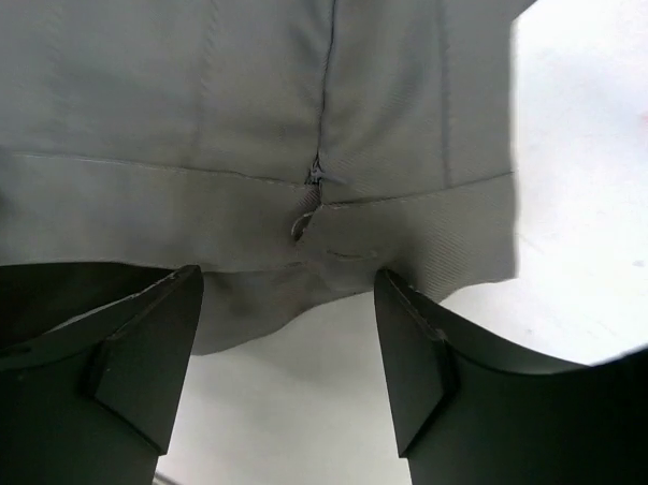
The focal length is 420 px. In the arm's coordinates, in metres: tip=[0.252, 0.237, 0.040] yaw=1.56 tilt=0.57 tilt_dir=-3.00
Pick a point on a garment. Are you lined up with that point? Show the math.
Garment: at (290, 131)
Spot straight below the gripper: (292, 262)
Offset right in the picture ~ -0.001 m
Offset up in the picture ~ 0.050 m
Picture right, in the arm's axes = (cos(yaw), sin(yaw)) = (cos(1.56), sin(1.56)) = (0.011, 1.000)
Picture up, in the arm's axes = (-sin(yaw), cos(yaw)) = (-1.000, 0.011)
Move = offset right * picture right + offset up * picture up = -0.001 * (0.011, 1.000) + 0.050 * (-1.000, 0.011) = (-0.050, 0.000) m
New position = tip + move = (0.252, 0.237) + (-0.050, 0.000) = (0.202, 0.237) m
Length of the move = sqrt((-0.050)**2 + 0.000**2) = 0.050 m
Lined up (within 0.02 m)? 0.050 >= 0.02, so no
